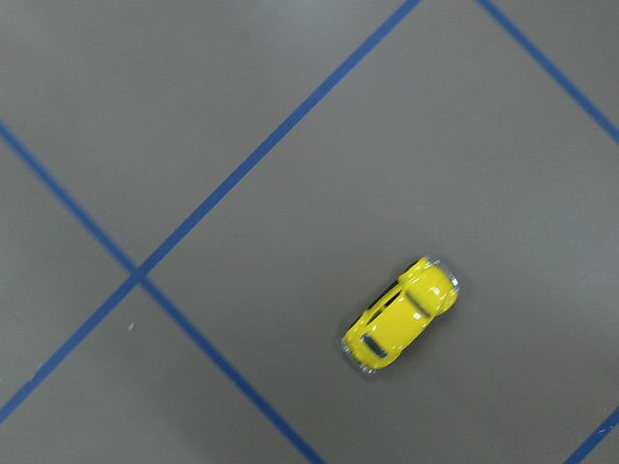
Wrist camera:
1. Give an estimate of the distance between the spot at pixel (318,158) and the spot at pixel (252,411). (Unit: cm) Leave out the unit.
23.8
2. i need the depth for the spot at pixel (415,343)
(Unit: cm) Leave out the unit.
40.5
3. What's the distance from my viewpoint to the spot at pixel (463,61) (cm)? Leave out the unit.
42.2
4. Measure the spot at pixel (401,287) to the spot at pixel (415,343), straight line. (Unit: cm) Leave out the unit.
5.7
